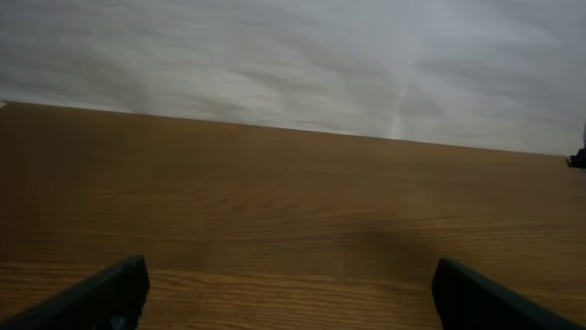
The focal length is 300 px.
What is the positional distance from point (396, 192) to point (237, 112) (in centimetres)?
35.6

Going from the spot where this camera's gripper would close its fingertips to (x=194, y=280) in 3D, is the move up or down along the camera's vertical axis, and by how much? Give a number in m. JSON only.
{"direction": "down", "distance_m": 0.077}

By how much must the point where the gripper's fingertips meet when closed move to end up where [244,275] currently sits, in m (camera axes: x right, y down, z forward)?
(-0.045, 0.076, 0.204)

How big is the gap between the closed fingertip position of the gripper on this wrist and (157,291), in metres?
0.23

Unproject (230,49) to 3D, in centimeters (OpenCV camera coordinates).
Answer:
(-10.9, -22.1, 56.0)

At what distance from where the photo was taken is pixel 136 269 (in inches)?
3.64

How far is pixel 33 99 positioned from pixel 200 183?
45.6 centimetres

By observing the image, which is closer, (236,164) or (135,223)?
(135,223)

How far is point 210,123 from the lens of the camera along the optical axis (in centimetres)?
60.5

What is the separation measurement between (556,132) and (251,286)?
75.6 centimetres

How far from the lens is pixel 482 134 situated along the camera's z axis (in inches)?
25.82

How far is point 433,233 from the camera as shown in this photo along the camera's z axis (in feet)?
1.28

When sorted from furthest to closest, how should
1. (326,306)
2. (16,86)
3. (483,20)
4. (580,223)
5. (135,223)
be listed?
(16,86)
(483,20)
(580,223)
(135,223)
(326,306)

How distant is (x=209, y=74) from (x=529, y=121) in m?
0.69

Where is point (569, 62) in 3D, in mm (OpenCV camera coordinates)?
(552, -201, 578)

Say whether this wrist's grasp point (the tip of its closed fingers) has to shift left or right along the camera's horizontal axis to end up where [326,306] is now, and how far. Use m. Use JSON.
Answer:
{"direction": "right", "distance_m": 0.037}

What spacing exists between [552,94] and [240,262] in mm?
715

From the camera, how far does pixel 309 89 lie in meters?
0.60

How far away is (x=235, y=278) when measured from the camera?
29.7 centimetres

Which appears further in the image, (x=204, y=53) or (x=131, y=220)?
(x=204, y=53)

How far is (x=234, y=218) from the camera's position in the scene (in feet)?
1.22

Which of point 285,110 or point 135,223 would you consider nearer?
point 135,223

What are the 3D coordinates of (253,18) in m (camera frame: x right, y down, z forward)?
(-0.062, -0.265, 0.534)

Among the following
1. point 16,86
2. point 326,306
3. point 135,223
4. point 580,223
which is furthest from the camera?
point 16,86

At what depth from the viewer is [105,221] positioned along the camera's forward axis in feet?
1.12

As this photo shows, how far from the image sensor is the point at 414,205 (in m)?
0.44

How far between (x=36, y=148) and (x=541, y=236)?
2.473 ft
